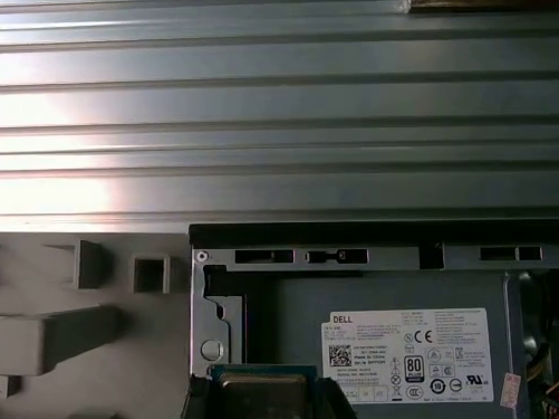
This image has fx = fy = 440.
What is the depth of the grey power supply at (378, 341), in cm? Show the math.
Physical span ≈ 15.3 cm
Edges: (192, 336), (522, 345)
Span in the image = √((522 − 192)² + (345 − 336)²) = 330 px
Depth = focal length × physical span ÷ span in the image = 440 × 15.3 ÷ 330 = 20.4 cm
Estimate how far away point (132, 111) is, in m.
0.394
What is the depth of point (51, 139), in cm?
39.4
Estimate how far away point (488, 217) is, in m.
0.366
